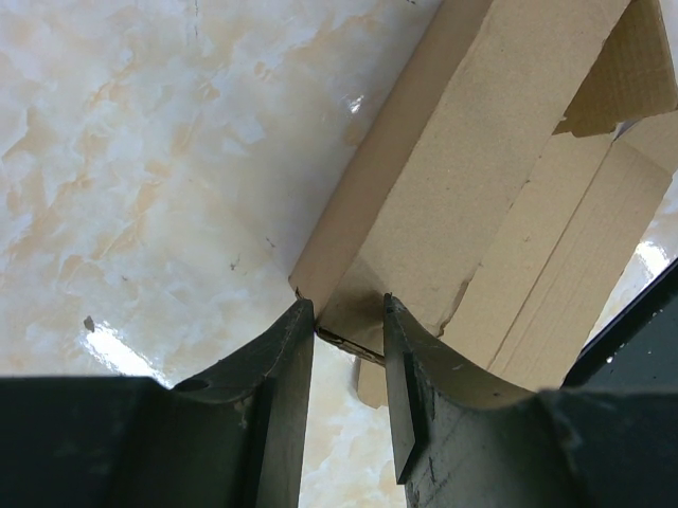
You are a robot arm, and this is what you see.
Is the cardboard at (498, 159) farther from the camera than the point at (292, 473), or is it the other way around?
My answer is the cardboard at (498, 159).
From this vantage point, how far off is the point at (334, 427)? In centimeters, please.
Close to 24.9 centimeters.
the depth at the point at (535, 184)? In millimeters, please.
Roughly 251 millimeters from the viewpoint.
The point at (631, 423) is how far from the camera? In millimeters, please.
About 32 millimeters.
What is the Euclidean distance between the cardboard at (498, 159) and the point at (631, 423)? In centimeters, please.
Close to 13.5 centimeters.
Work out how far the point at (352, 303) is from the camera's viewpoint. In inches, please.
5.8 inches.
